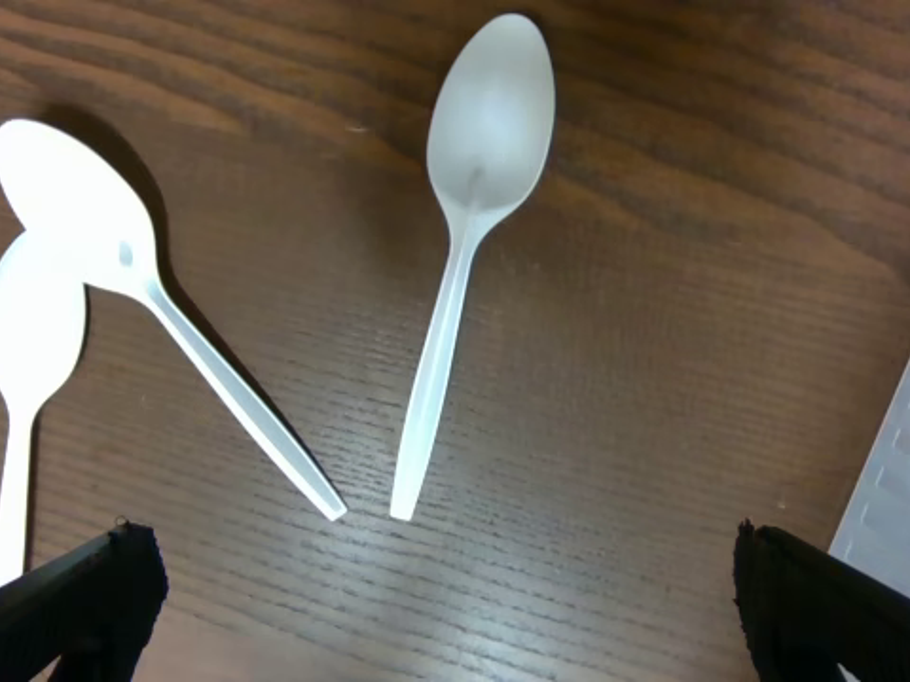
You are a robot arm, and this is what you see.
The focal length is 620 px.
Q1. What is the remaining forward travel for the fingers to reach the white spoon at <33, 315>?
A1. About 0.127 metres

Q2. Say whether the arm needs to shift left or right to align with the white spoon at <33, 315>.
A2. Left

